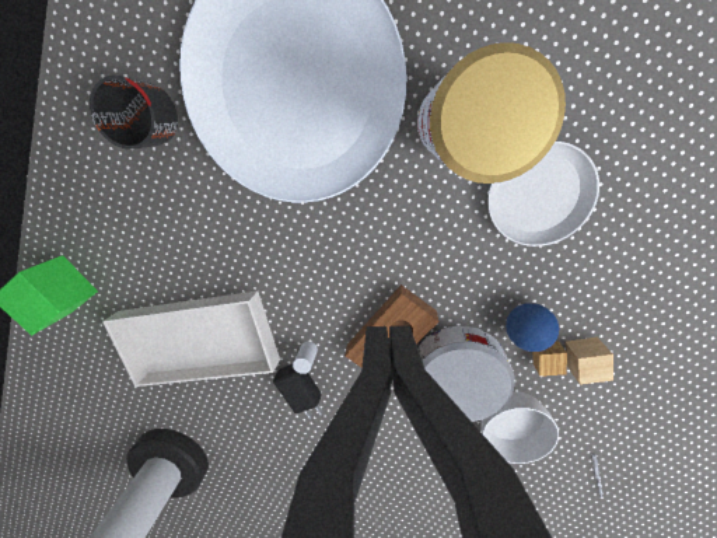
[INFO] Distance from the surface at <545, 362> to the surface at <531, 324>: 2.1 inches
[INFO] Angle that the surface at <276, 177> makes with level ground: 27°
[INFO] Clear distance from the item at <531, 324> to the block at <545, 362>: 0.4 inches
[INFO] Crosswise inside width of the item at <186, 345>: 2.9 inches
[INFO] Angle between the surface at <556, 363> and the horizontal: 0°
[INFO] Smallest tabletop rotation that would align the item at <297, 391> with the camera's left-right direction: 62°
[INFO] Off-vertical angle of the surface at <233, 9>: 64°
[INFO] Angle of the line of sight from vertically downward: 22°
